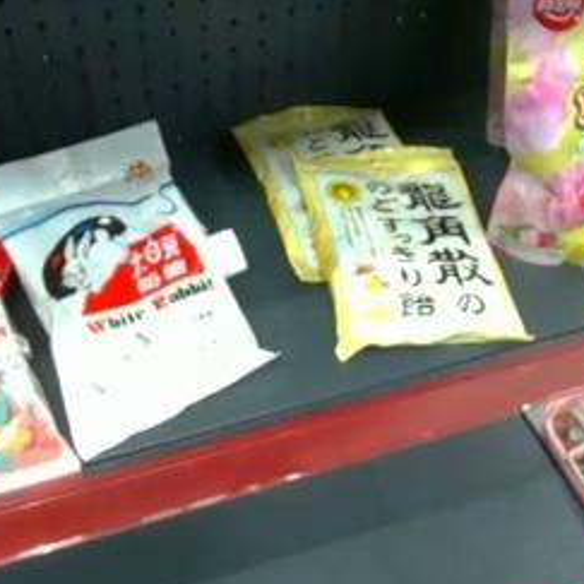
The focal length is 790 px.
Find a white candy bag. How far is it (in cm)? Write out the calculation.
Location: (116, 253)
Endpoints: (38, 314), (232, 235)
Span in the image = √((232 - 38)² + (314 - 235)²) = 209 px
True span ≈ 14.5 cm
Depth = focal length × true span / span in the image = 790 × 14.5 / 209 = 54.8 cm
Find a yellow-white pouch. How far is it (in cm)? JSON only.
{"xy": [409, 263], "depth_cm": 54.7}
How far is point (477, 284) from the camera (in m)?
0.54
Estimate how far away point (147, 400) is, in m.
0.48
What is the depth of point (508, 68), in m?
0.50
